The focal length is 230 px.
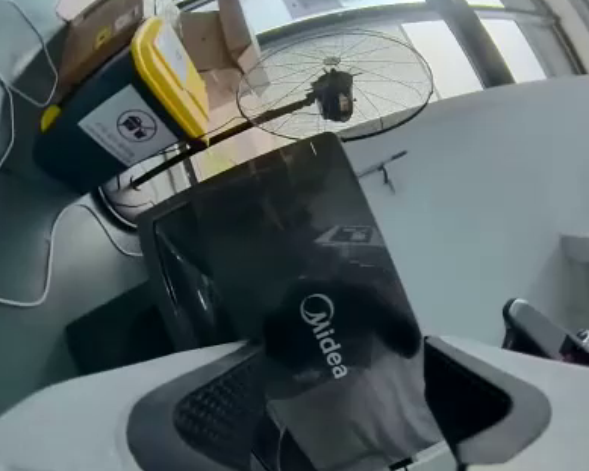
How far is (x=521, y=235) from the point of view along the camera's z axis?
1.01 meters

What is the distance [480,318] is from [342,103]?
4.825 ft

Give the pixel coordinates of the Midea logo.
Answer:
(324, 338)

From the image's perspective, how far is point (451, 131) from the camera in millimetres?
1032

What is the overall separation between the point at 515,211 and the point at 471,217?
1.223 feet

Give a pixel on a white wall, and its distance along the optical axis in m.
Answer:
[511,177], 0.999 m

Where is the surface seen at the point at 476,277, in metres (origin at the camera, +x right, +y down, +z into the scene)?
(1.057, 0.270, 1.069)

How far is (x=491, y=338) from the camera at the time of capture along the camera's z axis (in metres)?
1.08

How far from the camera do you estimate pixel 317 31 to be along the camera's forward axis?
140.8 cm

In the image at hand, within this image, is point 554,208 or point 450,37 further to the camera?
point 450,37

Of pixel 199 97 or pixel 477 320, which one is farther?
pixel 477 320

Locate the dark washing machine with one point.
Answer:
(276,223)

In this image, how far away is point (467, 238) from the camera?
106.2 centimetres

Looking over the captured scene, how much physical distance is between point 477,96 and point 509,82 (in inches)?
30.70

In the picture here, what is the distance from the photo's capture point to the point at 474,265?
1.07 meters

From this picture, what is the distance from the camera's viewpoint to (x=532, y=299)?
1.03 m

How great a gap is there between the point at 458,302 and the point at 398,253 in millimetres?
502

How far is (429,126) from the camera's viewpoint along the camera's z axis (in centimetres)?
104.8

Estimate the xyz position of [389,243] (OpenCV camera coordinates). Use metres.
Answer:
(0.490, 0.042, 1.115)

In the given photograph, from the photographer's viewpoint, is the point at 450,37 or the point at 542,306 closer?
the point at 542,306
